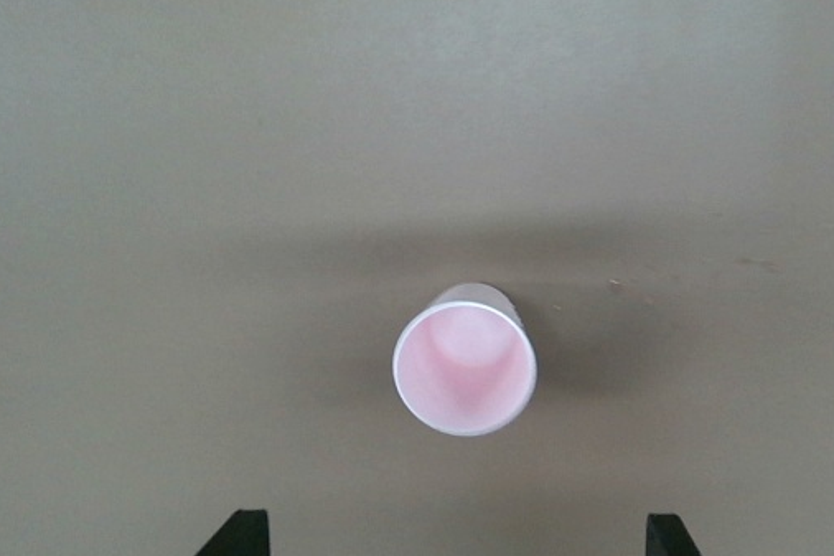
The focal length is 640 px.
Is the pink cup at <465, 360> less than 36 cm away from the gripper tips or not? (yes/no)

yes

